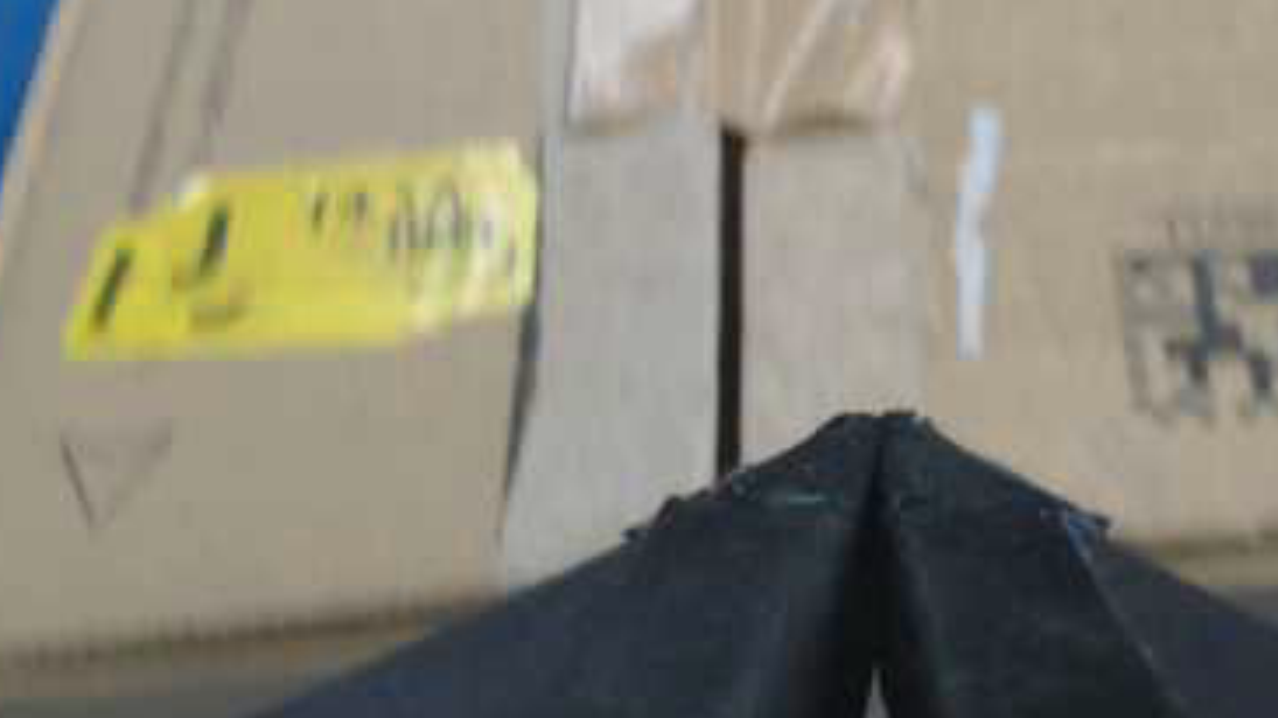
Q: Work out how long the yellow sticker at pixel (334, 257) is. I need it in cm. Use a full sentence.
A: The object referred to as the yellow sticker at pixel (334, 257) is roughly 6.2 centimetres long.
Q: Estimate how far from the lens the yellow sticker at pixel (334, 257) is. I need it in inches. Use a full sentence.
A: Seen from the camera, the yellow sticker at pixel (334, 257) lies at a depth of 11.9 inches.
